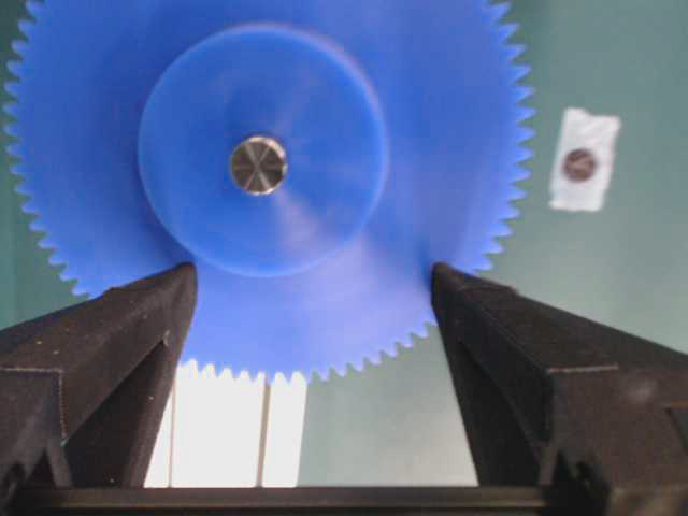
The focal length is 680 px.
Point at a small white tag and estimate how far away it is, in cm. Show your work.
Position in the image: (584, 161)
Edge pixels: (574, 210), (593, 115)
Size in the image = √((593 - 574)² + (210 - 115)²) = 97 px
Actual size ≈ 3.3 cm
Distance = focal length × actual size / size in the image = 680 × 3.3 / 97 = 23.1 cm
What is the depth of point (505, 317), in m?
0.12
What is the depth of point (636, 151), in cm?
23.6
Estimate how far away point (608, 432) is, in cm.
8.8
